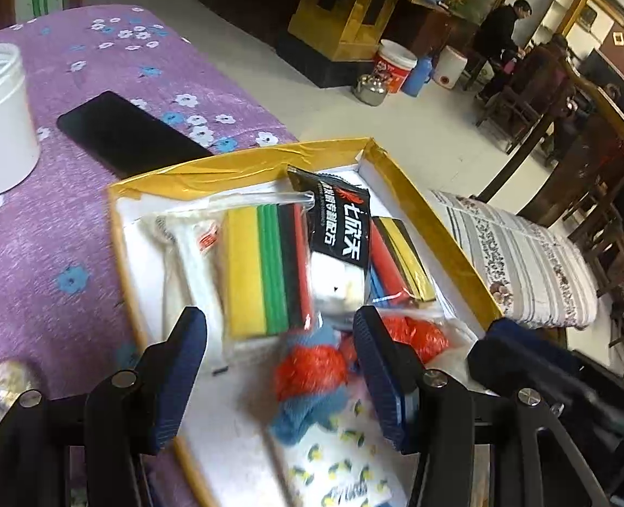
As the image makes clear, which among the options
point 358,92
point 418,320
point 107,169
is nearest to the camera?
point 418,320

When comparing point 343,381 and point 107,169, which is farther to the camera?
point 107,169

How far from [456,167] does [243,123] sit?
205.2 centimetres

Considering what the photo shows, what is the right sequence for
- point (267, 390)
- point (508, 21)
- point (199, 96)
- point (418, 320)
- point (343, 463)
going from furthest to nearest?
1. point (508, 21)
2. point (199, 96)
3. point (418, 320)
4. point (267, 390)
5. point (343, 463)

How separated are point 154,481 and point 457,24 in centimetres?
385.5

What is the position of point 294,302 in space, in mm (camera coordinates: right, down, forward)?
(-9, 26, 181)

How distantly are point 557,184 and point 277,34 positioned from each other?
7.131 feet

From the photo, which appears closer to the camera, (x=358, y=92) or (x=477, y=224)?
(x=477, y=224)

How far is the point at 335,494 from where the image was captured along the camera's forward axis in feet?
0.492

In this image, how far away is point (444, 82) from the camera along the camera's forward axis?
2893 mm

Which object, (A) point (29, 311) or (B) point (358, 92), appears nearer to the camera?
(A) point (29, 311)

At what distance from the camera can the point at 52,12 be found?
27.51 inches

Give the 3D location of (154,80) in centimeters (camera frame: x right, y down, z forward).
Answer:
(-17.8, -19.8, 32.0)

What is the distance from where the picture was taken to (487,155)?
2.375 meters

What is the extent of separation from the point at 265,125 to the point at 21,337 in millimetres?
299

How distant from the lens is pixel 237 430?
0.177 meters

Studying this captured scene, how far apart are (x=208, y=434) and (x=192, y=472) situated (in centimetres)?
4.4

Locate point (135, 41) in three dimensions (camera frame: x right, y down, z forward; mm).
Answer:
(-247, -300, 360)

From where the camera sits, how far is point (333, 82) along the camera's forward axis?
1.987 meters

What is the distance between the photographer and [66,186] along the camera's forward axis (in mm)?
219

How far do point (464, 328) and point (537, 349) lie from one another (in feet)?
0.447

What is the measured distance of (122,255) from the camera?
0.571ft

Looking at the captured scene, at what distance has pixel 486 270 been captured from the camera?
58.5 centimetres
